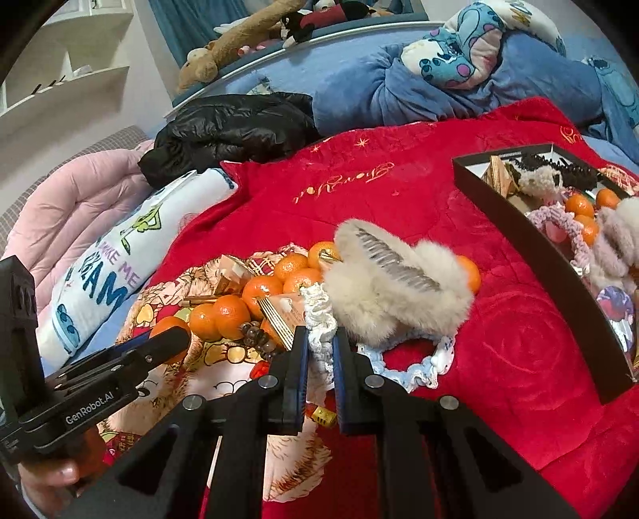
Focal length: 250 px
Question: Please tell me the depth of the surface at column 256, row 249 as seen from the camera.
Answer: About 32.4 cm.

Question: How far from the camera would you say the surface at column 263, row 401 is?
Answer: About 6.9 cm.

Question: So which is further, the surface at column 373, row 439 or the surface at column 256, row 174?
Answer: The surface at column 256, row 174.

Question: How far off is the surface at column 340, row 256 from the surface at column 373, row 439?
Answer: About 12.4 cm.

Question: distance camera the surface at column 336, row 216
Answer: About 31.7 cm.

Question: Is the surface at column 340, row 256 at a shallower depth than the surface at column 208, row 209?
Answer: Yes.

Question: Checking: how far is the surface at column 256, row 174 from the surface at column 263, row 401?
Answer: About 61.8 cm.

